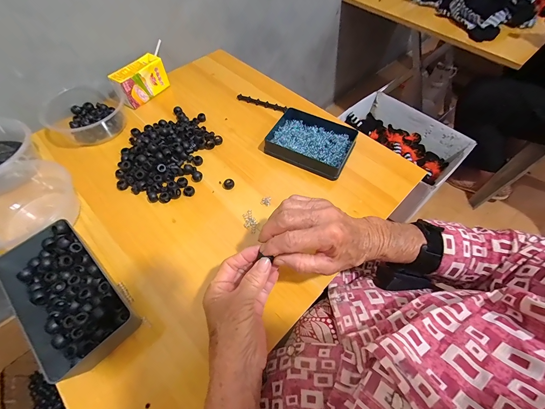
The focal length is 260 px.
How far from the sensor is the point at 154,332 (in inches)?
12.48

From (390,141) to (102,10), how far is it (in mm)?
850

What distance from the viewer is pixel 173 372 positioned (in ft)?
0.979

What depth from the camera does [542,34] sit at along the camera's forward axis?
0.738 metres

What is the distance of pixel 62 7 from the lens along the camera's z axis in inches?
17.53

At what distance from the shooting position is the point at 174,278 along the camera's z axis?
14.03 inches

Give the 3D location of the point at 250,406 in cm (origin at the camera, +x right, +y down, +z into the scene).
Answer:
(-2.0, 18.5, 23.6)

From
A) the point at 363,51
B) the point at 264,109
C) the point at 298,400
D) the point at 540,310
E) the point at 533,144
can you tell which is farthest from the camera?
the point at 363,51

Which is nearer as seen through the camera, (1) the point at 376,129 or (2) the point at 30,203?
(2) the point at 30,203

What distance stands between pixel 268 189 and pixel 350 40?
1.381 meters

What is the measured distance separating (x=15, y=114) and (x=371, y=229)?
631 mm

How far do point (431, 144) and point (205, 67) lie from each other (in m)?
0.808

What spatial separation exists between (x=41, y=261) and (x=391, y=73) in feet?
5.743

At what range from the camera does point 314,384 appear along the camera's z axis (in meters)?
0.267

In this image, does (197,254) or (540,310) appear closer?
(540,310)

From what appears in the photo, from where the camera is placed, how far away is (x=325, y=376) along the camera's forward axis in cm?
26.5

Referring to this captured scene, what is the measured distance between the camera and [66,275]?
33.1cm

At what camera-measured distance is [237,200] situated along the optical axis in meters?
0.427

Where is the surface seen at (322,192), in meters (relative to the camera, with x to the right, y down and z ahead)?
(0.086, -0.021, 0.443)

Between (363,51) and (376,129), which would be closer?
(376,129)

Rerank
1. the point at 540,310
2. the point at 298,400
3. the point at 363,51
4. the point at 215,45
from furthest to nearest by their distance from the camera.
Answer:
the point at 363,51
the point at 215,45
the point at 298,400
the point at 540,310

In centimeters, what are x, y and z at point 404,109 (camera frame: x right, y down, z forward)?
(48.2, -34.7, 93.7)

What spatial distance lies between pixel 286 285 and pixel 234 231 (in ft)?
0.372
